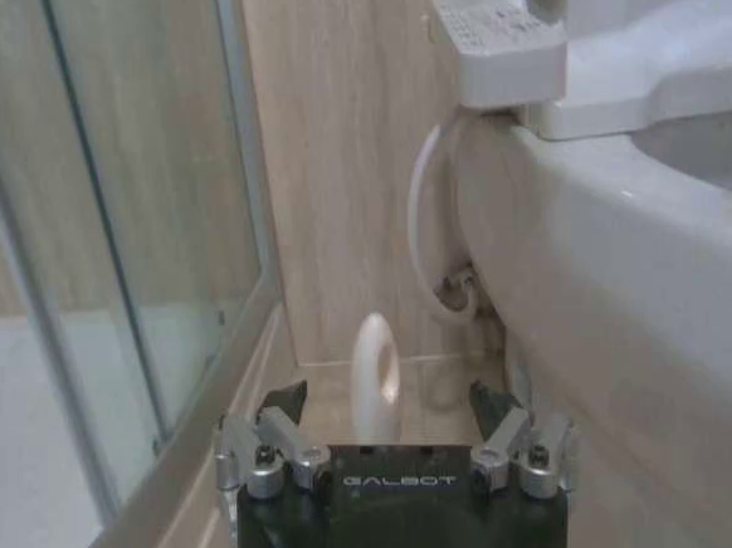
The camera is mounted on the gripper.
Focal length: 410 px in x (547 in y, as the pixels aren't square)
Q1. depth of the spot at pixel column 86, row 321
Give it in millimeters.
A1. 429 mm

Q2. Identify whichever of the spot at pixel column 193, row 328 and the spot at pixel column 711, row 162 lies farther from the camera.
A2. The spot at pixel column 193, row 328

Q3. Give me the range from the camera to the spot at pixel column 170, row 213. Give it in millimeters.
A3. 573 mm

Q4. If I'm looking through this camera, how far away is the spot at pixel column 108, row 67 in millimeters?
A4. 461 mm

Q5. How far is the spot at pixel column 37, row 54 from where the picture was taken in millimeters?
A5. 359 mm

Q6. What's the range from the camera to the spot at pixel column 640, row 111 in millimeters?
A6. 344 mm

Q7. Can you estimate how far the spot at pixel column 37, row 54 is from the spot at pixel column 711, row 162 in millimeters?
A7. 611 mm

